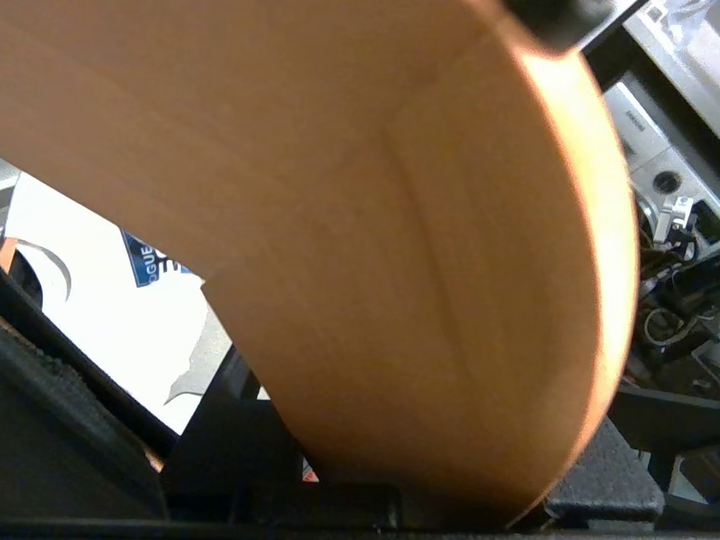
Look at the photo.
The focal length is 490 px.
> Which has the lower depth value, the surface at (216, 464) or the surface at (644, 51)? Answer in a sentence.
Comparing the surface at (216, 464) with the surface at (644, 51), the nearer to the camera is the surface at (216, 464).
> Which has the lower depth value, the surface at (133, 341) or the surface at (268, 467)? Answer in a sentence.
Comparing the surface at (133, 341) with the surface at (268, 467), the nearer to the camera is the surface at (268, 467).
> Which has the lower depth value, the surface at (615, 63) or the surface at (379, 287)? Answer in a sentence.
Comparing the surface at (615, 63) with the surface at (379, 287), the nearer to the camera is the surface at (379, 287).
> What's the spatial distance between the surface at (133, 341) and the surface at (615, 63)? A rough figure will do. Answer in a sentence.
The vector from the surface at (133, 341) to the surface at (615, 63) has a length of 56 inches.
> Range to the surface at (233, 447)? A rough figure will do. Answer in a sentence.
Relative to the camera, the surface at (233, 447) sits at a depth of 3 inches.
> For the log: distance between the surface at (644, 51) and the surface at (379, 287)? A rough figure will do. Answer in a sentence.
Measured in 3D, the distance from the surface at (644, 51) to the surface at (379, 287) is 63 inches.
